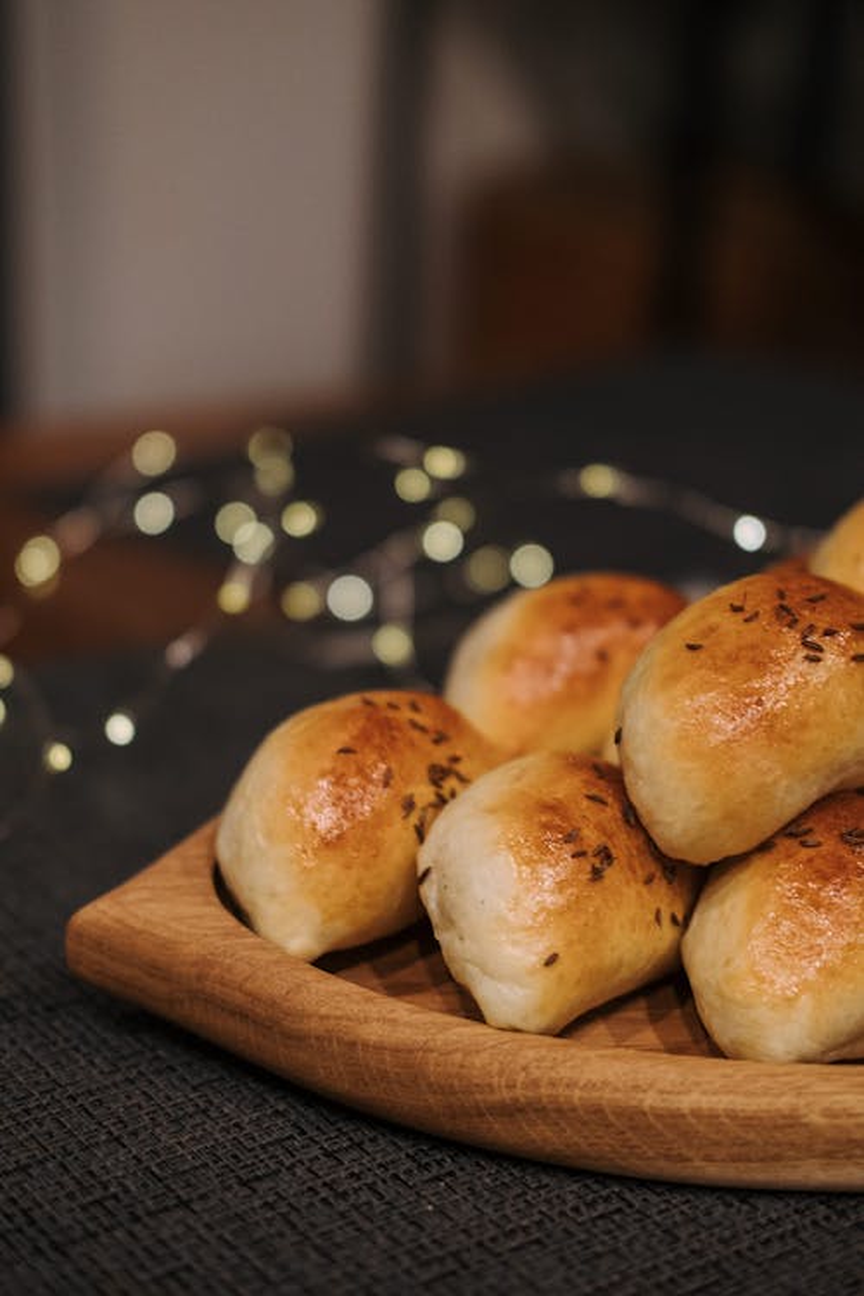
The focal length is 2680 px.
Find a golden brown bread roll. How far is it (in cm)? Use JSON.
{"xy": [552, 890], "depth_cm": 56.8}
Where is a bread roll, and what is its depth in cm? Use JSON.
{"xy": [344, 816], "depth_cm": 59.7}
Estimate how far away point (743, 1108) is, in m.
0.54
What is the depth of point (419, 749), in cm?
61.3
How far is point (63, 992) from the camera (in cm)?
64.8
